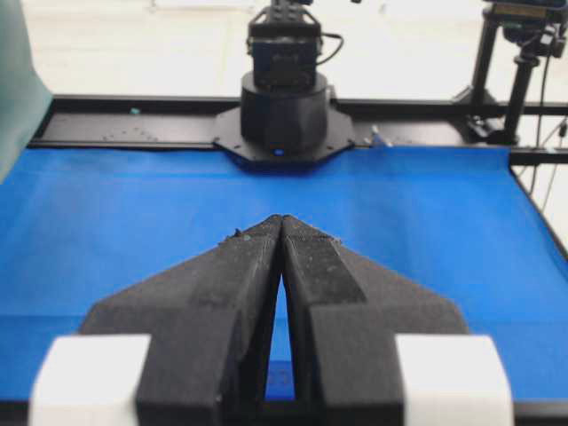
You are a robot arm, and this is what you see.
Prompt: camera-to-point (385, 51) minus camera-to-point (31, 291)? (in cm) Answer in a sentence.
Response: The depth of point (385, 51) exceeds that of point (31, 291) by 230.3 centimetres.

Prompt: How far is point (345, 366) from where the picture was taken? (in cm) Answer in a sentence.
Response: From where the picture was taken, point (345, 366) is about 7.8 centimetres away.

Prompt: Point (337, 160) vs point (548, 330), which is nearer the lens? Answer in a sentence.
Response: In the depth comparison of point (337, 160) and point (548, 330), the closer one is point (548, 330).

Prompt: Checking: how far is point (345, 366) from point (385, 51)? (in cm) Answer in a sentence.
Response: Point (385, 51) lies at a distance from point (345, 366) of about 290.9 centimetres.

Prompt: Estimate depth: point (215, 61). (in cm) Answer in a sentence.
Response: Relative to the camera, point (215, 61) sits at a depth of 273.8 centimetres.

